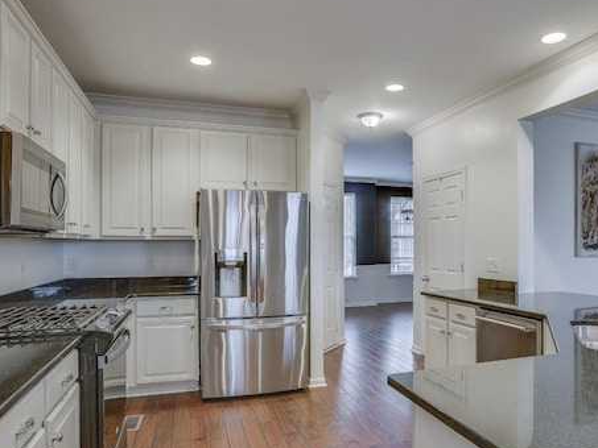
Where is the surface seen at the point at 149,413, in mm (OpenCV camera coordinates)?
(-1110, 1430, 3432)

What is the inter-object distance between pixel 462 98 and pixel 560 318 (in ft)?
7.68

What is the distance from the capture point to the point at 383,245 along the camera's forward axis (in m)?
9.10

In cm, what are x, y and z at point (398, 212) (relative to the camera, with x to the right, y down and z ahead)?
(211, -24, 925)

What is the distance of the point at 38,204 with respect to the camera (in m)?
2.34

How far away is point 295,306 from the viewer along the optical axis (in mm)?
3855

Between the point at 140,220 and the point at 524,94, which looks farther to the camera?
the point at 140,220

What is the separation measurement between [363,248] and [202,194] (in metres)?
5.64

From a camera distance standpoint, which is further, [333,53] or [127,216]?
[127,216]

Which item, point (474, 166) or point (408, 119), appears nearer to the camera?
point (474, 166)

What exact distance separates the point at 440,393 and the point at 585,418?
34 cm

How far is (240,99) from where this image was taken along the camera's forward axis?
168 inches

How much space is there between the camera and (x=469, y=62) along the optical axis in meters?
3.16

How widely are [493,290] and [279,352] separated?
1898mm

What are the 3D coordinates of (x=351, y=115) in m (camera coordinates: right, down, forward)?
(0.56, -1.13, 4.62)

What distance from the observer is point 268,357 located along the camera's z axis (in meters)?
3.77

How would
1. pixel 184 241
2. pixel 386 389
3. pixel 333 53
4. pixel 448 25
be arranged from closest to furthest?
pixel 448 25 → pixel 333 53 → pixel 386 389 → pixel 184 241

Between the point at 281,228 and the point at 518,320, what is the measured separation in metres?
2.01

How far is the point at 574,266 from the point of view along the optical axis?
397 cm

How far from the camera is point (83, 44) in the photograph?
10.5ft

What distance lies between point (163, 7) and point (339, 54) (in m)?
1.17

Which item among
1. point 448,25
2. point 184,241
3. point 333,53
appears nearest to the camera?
point 448,25

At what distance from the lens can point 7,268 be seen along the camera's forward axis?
121 inches
